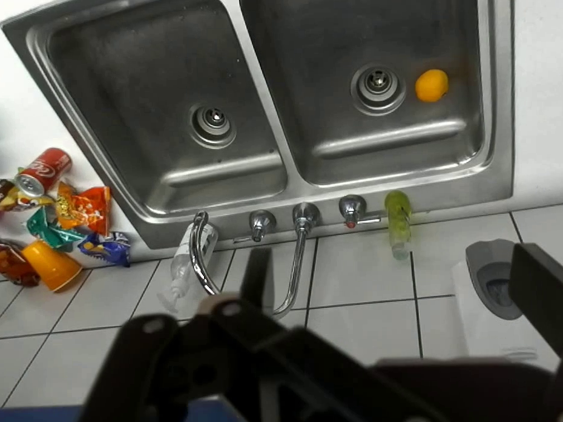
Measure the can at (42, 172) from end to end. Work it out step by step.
True size ≈ 11.5 cm
Edges: (23, 192), (64, 151)
Apparent size = √((64 − 23)² + (192 − 151)²) = 58 px
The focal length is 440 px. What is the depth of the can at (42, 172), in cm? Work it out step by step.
Depth = focal length × true size ÷ apparent size = 440 × 11.5 ÷ 58 = 87.2 cm
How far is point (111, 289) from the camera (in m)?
1.06
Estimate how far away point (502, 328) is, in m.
0.61
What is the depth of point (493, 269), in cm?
66.3
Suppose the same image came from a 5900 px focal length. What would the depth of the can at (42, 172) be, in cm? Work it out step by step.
Depth = focal length × true size ÷ apparent size = 5900 × 11.5 ÷ 58 = 1169.8 cm
